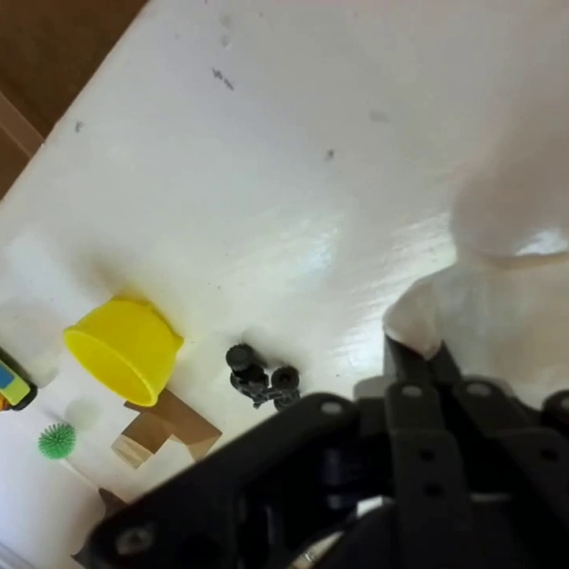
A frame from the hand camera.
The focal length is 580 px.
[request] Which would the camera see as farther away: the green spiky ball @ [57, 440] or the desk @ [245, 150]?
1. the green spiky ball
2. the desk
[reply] 1
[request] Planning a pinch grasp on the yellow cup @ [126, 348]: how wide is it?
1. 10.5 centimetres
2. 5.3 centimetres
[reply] 2
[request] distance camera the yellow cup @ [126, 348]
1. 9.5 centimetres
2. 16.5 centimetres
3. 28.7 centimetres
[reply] 3
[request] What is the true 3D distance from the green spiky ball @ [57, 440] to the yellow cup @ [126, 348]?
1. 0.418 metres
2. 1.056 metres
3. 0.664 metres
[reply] 1
